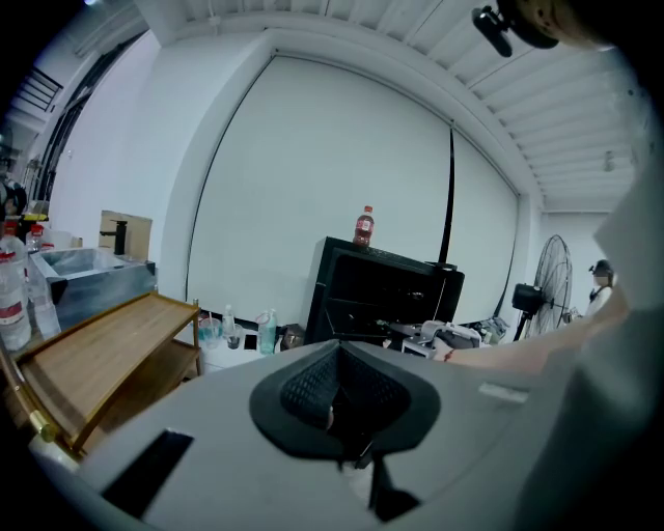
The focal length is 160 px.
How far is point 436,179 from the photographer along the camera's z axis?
1049 millimetres

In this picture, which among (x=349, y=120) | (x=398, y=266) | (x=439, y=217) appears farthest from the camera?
(x=439, y=217)

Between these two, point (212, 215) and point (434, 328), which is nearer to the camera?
point (434, 328)

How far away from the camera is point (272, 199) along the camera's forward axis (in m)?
0.812

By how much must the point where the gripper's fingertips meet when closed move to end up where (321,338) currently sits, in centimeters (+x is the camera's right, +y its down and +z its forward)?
(-4.1, 13.0, 25.7)

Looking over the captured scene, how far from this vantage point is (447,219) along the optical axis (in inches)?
43.38

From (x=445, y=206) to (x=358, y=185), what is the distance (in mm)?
791

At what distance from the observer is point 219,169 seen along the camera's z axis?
72.8 centimetres

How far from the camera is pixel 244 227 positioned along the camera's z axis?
796mm

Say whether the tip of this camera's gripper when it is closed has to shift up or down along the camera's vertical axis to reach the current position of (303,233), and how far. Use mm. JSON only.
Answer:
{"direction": "up", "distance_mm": 231}

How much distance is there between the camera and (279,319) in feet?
2.891

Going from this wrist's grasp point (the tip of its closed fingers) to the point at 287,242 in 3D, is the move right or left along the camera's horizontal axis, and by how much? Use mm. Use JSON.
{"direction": "left", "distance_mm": 268}

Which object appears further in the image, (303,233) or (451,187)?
(451,187)

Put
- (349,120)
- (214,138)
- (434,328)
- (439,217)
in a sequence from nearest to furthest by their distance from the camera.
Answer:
(434,328)
(214,138)
(349,120)
(439,217)

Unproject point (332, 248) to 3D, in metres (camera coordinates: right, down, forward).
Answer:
(-0.004, -0.038, 0.351)

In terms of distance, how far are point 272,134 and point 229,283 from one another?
94.6cm

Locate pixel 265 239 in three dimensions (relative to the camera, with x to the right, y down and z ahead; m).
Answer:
(-0.386, -0.146, 0.826)

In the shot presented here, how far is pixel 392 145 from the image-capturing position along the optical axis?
0.936 m

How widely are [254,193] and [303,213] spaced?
0.306 m

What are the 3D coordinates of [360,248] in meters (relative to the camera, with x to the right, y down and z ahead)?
(0.062, -0.040, 0.363)

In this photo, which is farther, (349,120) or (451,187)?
(451,187)

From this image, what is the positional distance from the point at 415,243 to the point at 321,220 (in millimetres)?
690

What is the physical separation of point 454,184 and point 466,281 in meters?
0.906

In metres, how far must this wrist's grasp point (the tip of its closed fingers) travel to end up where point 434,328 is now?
0.213

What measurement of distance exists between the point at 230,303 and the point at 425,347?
97.2 cm

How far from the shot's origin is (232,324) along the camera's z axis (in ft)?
2.515

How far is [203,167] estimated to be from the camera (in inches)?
26.73
